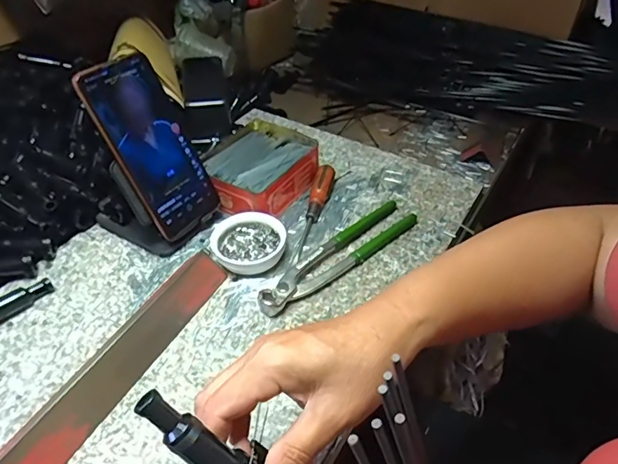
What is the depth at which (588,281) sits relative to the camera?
1.075 feet

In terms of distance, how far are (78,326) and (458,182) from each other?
44.7cm

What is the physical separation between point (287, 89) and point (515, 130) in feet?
1.279

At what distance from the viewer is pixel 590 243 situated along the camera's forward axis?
33.0cm

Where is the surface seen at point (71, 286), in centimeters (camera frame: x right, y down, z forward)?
(-23.1, 5.5, 47.9)

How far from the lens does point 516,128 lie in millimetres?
698

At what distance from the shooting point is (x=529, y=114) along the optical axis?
2.248ft

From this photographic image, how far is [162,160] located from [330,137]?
0.261 meters

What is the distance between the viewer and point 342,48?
0.862 meters

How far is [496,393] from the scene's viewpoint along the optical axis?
970mm

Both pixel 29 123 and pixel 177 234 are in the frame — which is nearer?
pixel 177 234

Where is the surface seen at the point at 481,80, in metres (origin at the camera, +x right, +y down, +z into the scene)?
(0.266, -0.232, 0.726)

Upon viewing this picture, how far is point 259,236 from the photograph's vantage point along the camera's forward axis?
0.504 metres

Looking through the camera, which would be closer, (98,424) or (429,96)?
(98,424)

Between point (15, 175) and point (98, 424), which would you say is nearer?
point (98, 424)

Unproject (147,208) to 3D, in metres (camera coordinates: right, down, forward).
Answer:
(-0.156, -0.022, 0.474)

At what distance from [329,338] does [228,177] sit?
0.326m

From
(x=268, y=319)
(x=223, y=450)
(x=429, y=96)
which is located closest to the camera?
(x=223, y=450)

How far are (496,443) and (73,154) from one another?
1.898 ft

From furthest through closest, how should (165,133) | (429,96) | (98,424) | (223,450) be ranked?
(429,96), (165,133), (98,424), (223,450)

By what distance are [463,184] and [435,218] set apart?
0.078 m

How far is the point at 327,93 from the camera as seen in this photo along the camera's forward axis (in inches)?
32.12

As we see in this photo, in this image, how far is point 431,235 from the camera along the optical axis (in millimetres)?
517
